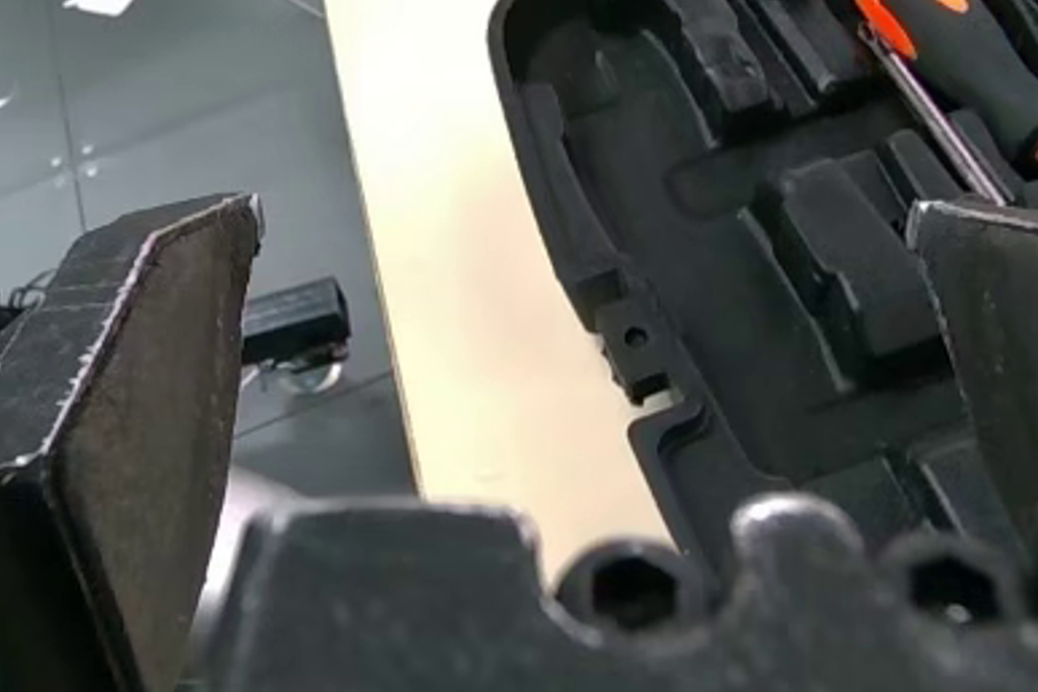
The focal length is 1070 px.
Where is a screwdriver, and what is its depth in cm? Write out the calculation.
Position in the image: (958, 49)
Endpoints: (929, 79), (996, 21)
Span in pixels = √((996 − 929)² + (79 − 21)²) = 89 px
True span ≈ 2.1 cm
Distance from the camera = focal length × true span ÷ span in pixels = 1070 × 2.1 ÷ 89 = 25.2 cm
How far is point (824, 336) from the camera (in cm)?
23.2
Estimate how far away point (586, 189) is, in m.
0.266
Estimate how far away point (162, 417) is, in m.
0.072
